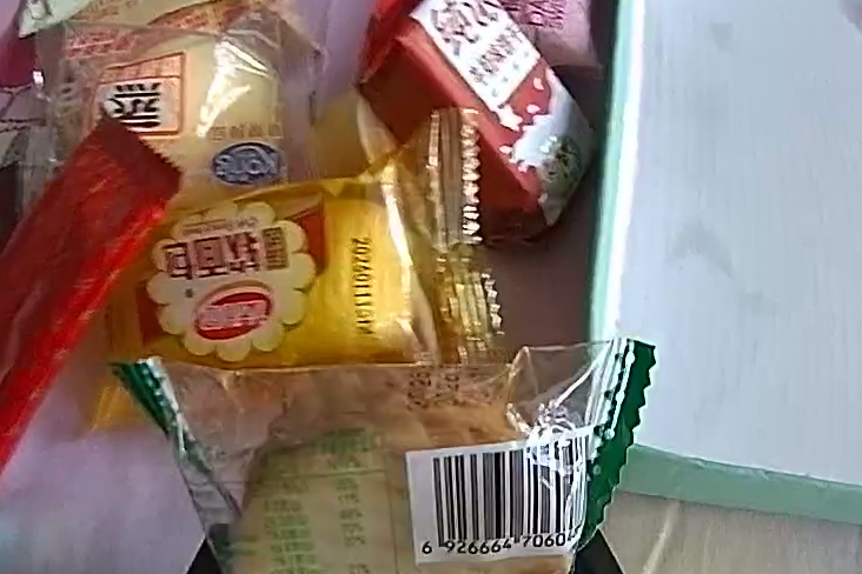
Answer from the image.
Q1. Depth to the barcode near (517,495), please.
A1. 9.4 cm

Q2. Looking at this picture, how long is the barcode near (517,495)?
A2. 2.4 cm

Q3. Say the depth of the small red wrapper near (92,219).
A3. 15.9 cm

